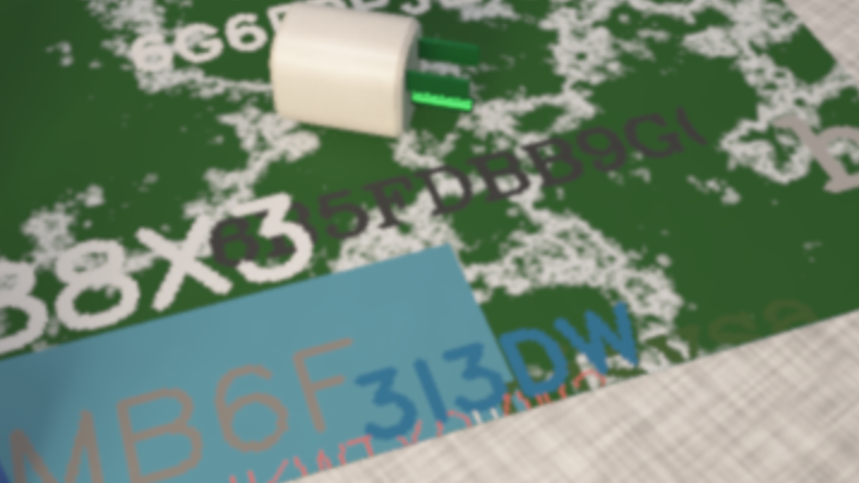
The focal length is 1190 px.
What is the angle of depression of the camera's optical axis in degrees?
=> 50 degrees
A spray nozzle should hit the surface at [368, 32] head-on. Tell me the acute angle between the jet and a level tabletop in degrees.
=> 89 degrees
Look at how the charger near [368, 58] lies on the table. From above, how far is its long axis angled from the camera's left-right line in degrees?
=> 13 degrees
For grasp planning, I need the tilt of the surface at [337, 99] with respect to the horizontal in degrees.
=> 90 degrees
